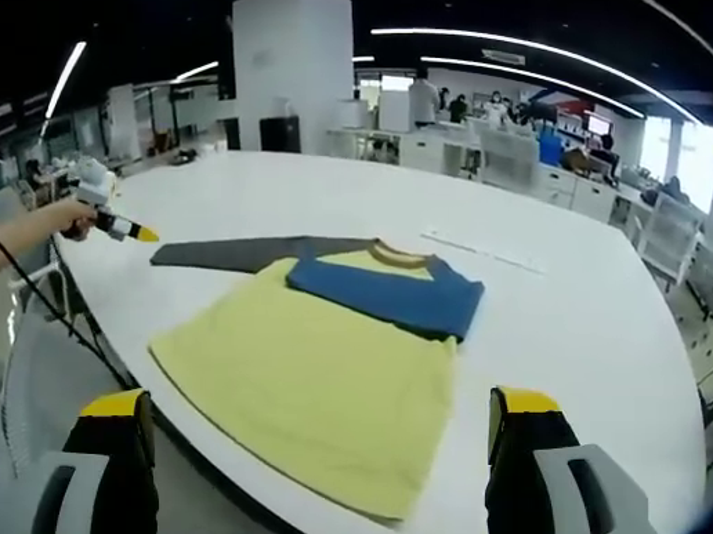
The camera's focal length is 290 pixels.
What's the straight distance from the white pillar seen at x=286, y=66 over to the spot at pixel x=212, y=283 in centimetres?
~294.6 cm
I want to know how far the spot at pixel x=348, y=95 is from the camera. Measure in centimetres.
~310.9 cm
Can you tell how far the white pillar seen at x=286, y=66 is from the camera in centimetres?
~245.4 cm
